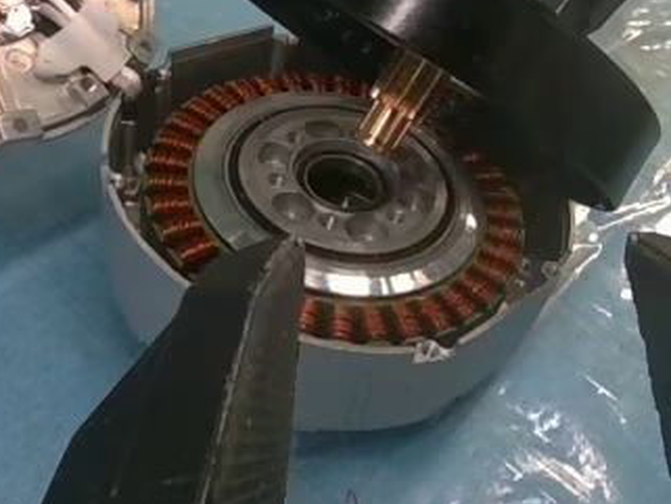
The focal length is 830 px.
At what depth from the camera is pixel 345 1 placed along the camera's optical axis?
0.128m

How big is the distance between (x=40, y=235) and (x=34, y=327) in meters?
0.024

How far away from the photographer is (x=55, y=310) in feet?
0.558

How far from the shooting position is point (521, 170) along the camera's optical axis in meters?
0.170

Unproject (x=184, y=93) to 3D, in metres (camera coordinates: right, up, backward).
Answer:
(-0.032, 0.034, -0.176)

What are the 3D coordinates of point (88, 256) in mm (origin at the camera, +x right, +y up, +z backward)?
(-53, -1, -180)

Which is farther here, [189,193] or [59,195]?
[59,195]

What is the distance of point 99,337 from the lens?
0.167 m

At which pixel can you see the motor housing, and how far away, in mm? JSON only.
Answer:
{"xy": [333, 231], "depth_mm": 153}

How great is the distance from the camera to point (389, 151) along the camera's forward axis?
167 millimetres

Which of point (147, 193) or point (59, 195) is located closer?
point (147, 193)

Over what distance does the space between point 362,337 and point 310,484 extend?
35 mm

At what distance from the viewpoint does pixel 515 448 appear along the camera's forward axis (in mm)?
170

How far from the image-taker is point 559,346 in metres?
0.189

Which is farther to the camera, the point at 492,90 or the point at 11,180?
the point at 11,180

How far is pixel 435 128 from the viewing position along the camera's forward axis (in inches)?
6.94

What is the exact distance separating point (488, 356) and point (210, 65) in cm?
8.7
